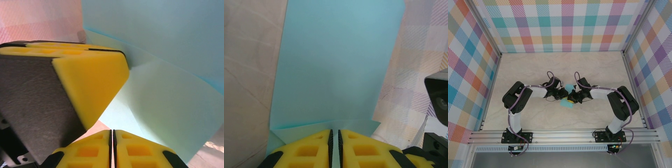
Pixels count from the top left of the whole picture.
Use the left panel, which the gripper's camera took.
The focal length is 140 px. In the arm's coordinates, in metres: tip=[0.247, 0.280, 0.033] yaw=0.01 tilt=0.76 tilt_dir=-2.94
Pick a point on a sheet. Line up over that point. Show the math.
Sheet: at (157, 42)
Where the gripper would land: (133, 116)
Error right in the picture ≈ 0.010 m
Error up in the picture ≈ 0.060 m
Picture right, in the arm's axes = (cos(yaw), sin(yaw)) = (cos(0.01), sin(0.01)) = (1.000, 0.010)
Picture up, in the arm's axes = (-sin(yaw), cos(yaw)) = (-0.010, 1.000)
Move = error right * picture right + error up * picture up = 0.010 * (1.000, 0.010) + 0.060 * (-0.010, 1.000) = (0.009, 0.060) m
Target = tip + move = (0.247, 0.280) + (0.009, 0.060) = (0.256, 0.340) m
Distance to move = sqrt(0.009^2 + 0.060^2) = 0.061 m
Lined up before the move (within 0.02 m)? 0.061 >= 0.02, so no
